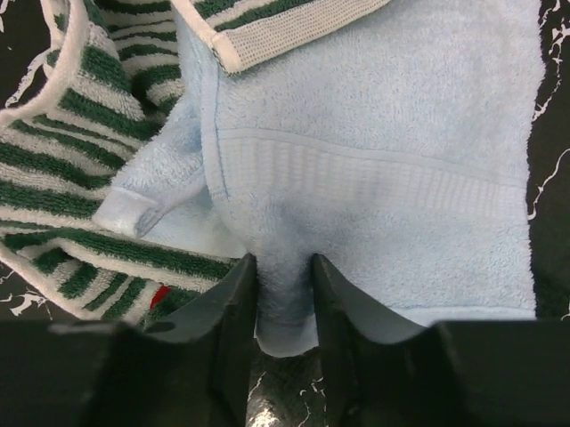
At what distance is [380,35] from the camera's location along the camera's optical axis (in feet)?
0.472

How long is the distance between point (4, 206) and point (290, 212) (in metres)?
0.114

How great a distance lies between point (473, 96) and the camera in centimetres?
16.1

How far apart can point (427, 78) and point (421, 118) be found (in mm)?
18

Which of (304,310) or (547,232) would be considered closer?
(304,310)

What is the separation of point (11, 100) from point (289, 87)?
0.585 feet

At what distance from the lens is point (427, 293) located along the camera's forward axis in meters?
0.155

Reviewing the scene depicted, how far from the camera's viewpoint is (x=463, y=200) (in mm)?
160

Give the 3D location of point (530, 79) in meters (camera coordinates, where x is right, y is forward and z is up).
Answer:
(0.125, 0.178, 0.071)

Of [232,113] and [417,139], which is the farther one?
[417,139]

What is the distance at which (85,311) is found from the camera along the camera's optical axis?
17.1cm

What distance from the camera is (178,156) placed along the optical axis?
0.122 metres

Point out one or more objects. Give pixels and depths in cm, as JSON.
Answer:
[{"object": "pale blue towel", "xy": [383, 133], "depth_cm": 14.4}, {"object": "dark-and-white striped towel", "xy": [62, 178], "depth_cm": 14.3}]

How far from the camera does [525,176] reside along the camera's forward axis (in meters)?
0.179

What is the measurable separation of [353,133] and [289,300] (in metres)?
0.070

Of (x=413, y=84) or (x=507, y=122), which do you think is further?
(x=507, y=122)

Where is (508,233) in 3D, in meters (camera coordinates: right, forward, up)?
(0.108, 0.169, -0.008)

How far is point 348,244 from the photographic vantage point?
146mm
